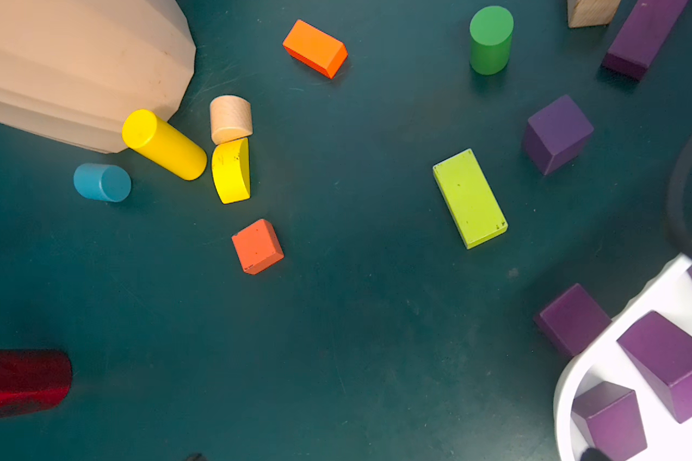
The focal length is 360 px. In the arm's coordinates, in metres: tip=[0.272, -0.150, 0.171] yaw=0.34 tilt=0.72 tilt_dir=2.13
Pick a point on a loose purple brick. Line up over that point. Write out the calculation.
Loose purple brick: at (572, 321)
Spot straight below the gripper: (434, 387)
Offset right in the picture ≈ 0.083 m
Offset up in the picture ≈ 0.039 m
Picture right, in the arm's axes = (cos(yaw), sin(yaw)) = (cos(0.34), sin(0.34)) = (0.943, 0.333)
Picture up, in the arm's axes = (-sin(yaw), cos(yaw)) = (-0.333, 0.943)
Move = offset right × picture right + offset up × picture up = 0.083 × (0.943, 0.333) + 0.039 × (-0.333, 0.943) = (0.065, 0.064) m
Target = tip + move = (0.272, -0.150) + (0.065, 0.064) = (0.337, -0.086) m
Length of the move = √(0.065² + 0.064²) = 0.091 m
Already lined up (within 0.02 m)? 0.091 ≥ 0.02, so no
